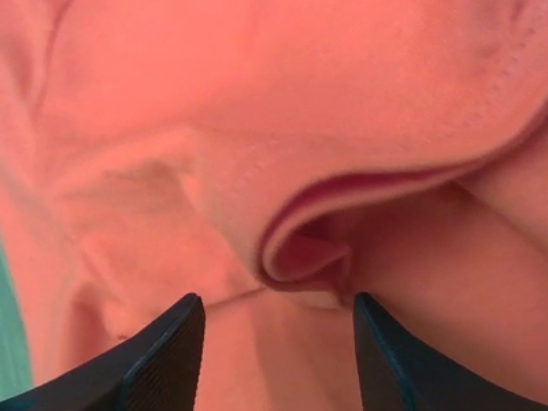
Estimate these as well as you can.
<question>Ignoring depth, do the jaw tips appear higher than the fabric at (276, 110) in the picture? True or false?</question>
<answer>False.</answer>
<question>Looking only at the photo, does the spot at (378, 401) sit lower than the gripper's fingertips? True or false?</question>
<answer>True.</answer>
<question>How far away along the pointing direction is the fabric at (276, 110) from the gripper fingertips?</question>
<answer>4.6 centimetres.</answer>
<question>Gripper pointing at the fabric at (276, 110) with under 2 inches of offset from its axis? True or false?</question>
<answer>True.</answer>
